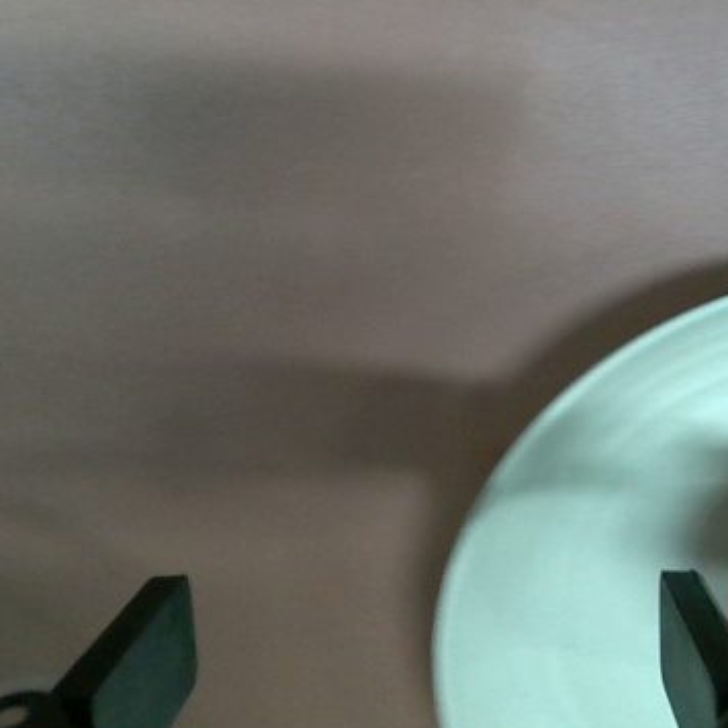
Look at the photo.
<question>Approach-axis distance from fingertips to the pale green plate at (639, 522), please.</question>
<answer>Roughly 6.5 cm.</answer>
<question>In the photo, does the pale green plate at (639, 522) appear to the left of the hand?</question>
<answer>no</answer>
